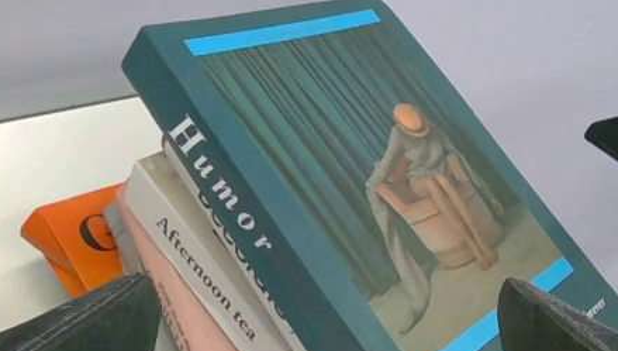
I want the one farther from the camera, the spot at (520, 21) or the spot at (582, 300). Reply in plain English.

the spot at (520, 21)

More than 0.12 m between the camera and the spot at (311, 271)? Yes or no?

yes

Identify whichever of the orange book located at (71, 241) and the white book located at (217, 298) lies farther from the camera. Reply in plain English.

The farther one is the orange book.

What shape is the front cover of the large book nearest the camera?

The front cover is rectangular.

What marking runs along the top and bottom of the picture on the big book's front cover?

A bright blue stripe runs along both the top and the bottom of the picture.

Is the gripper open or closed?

Open

